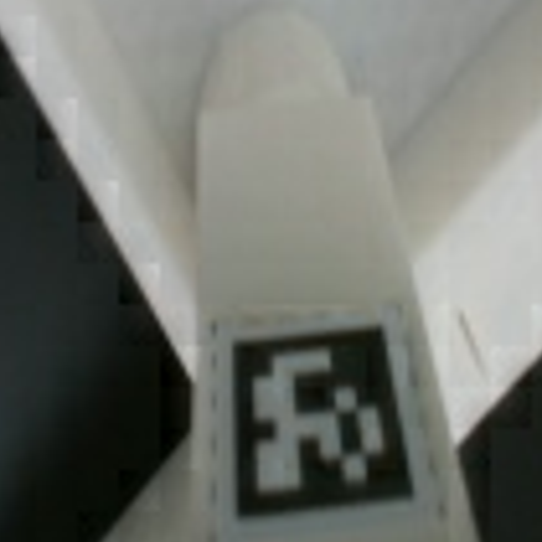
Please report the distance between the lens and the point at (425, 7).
Roughly 17.4 centimeters.

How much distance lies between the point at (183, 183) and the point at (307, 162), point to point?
Just about 7.6 centimeters.

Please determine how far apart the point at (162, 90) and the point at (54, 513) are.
Approximately 6.7 centimeters.

